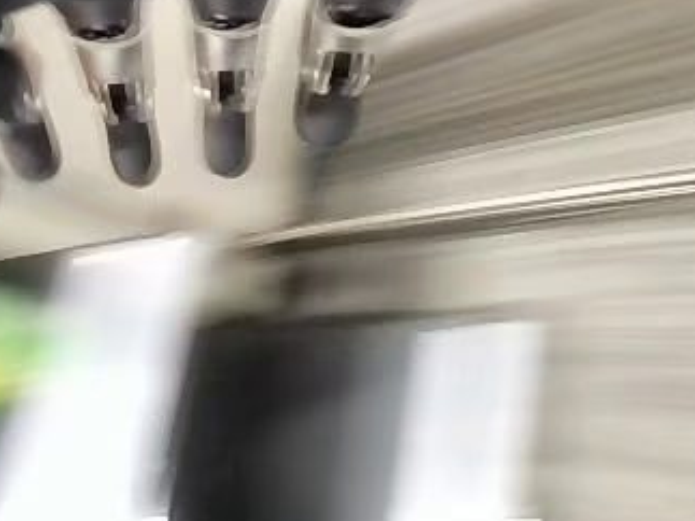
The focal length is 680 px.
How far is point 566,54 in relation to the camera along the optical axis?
0.90m

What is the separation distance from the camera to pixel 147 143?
157mm

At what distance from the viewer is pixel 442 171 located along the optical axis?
2.945ft

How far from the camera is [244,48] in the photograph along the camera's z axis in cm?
13.1
